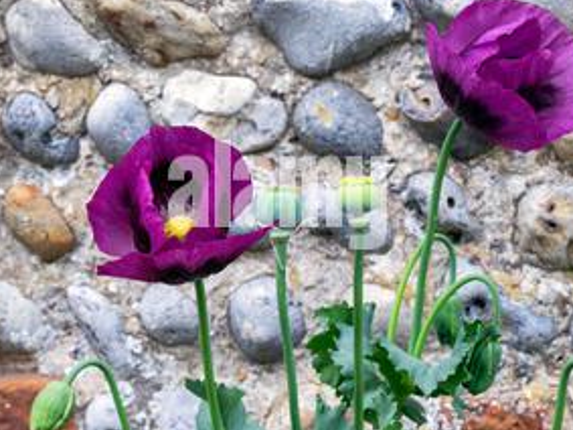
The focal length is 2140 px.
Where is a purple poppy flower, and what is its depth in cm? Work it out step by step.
Pixel: (173, 207)
Edge pixels: (98, 268), (239, 155)
Size in pixels = √((239 − 98)² + (268 − 155)²) = 181 px
Real size ≈ 10.4 cm
Distance from the camera = focal length × real size ÷ size in pixels = 2140 × 10.4 ÷ 181 = 123.0 cm
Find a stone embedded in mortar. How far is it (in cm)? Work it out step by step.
Pixel: (324, 19)
Edge pixels: (254, 3), (405, 37)
Size in pixels = √((405 − 254)² + (37 − 3)²) = 155 px
Real size ≈ 13.3 cm
Distance from the camera = focal length × real size ÷ size in pixels = 2140 × 13.3 ÷ 155 = 183.6 cm
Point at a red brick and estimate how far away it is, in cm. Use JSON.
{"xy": [9, 422], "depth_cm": 190.9}
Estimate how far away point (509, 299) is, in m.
1.825
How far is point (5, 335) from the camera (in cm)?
189.7
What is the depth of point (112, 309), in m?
1.876
